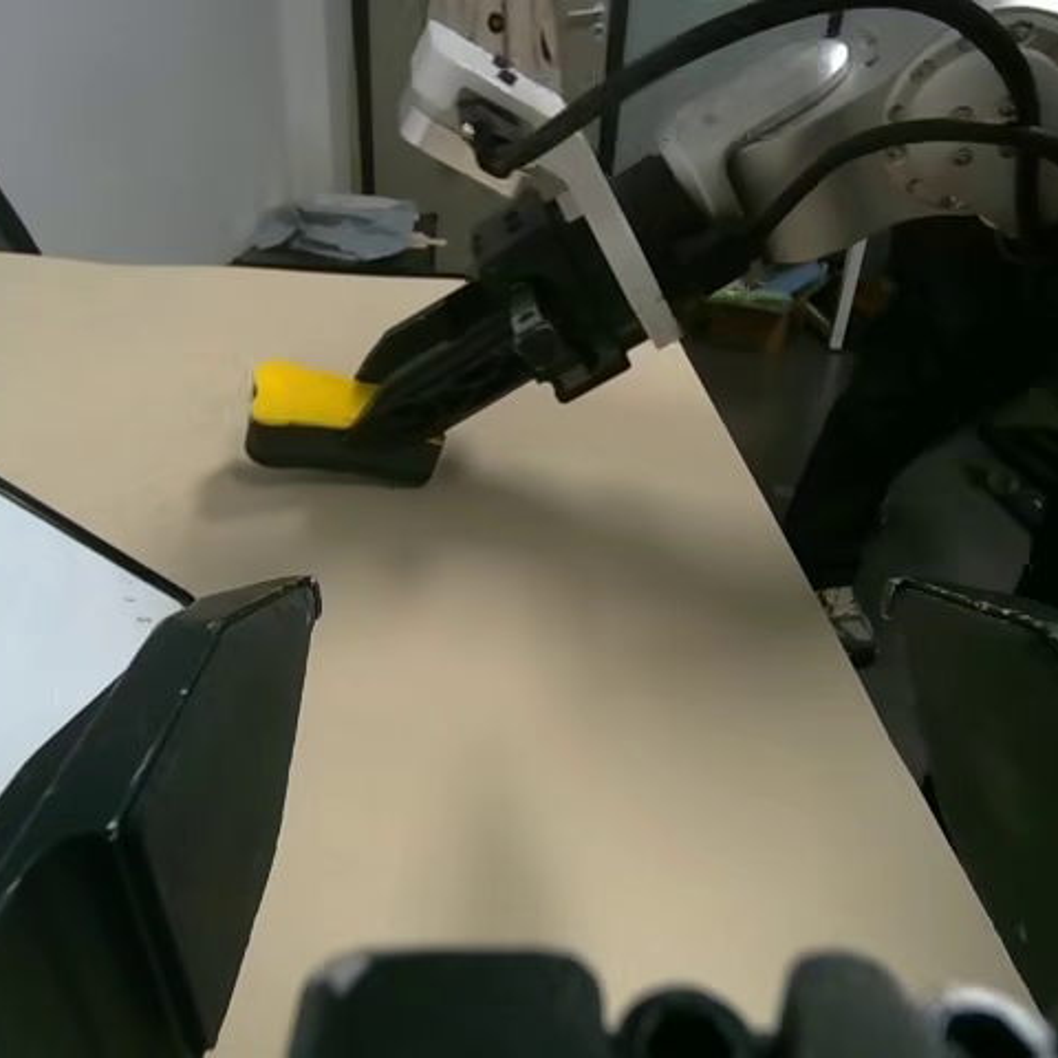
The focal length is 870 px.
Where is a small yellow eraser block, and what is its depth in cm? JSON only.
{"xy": [294, 395], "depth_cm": 30.5}
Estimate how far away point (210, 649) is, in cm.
7.2
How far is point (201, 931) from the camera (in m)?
0.067
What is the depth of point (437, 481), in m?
0.331
